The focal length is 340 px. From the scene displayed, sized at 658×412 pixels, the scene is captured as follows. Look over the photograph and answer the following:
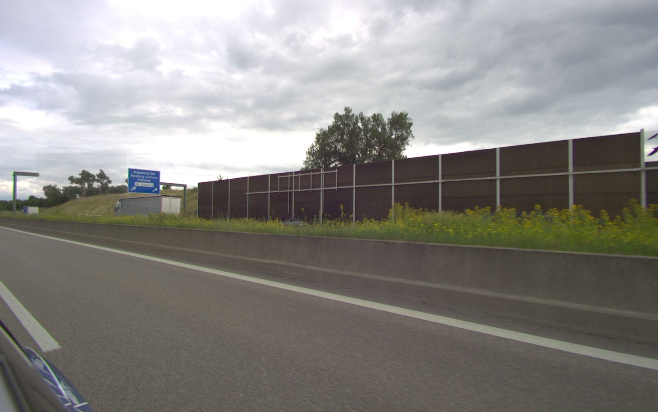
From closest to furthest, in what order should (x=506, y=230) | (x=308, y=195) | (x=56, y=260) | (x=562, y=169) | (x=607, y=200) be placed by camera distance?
(x=506, y=230) → (x=56, y=260) → (x=607, y=200) → (x=562, y=169) → (x=308, y=195)

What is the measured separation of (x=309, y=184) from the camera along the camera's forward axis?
141 feet

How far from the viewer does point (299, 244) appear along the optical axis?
7.42 meters

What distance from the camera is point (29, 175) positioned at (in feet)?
167

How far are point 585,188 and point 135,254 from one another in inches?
1131

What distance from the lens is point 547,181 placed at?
86.4 feet

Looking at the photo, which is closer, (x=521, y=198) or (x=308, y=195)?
(x=521, y=198)

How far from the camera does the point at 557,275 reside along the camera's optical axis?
4344mm

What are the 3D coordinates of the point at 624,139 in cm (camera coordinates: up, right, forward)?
(435, 2060, 2340)

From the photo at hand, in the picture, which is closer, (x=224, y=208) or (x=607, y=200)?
(x=607, y=200)

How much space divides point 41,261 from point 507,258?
1276cm

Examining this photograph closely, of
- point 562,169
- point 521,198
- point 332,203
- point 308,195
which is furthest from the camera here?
point 308,195

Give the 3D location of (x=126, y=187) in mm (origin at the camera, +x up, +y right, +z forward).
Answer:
(3005, -34616, 60068)

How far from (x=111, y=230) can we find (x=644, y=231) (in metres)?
17.6

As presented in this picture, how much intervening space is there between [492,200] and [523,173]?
3100 millimetres

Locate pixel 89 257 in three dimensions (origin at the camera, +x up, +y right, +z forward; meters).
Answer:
(-1.70, -7.79, 11.34)

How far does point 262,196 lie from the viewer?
49447mm

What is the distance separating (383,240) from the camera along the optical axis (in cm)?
645

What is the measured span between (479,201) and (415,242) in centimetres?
2675

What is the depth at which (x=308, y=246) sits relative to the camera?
723cm

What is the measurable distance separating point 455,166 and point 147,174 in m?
54.9

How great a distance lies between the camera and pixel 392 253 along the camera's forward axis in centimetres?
587

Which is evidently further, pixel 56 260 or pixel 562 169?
pixel 562 169
